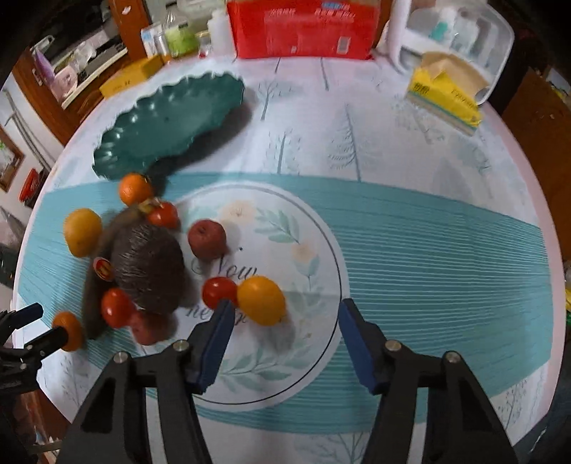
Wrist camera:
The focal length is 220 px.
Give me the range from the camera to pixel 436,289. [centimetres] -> 16.0 cm.
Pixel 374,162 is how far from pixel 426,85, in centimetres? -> 20.2 cm.
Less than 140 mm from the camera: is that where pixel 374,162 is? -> No.
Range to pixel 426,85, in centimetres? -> 21.7 cm.
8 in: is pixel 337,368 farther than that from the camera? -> No.
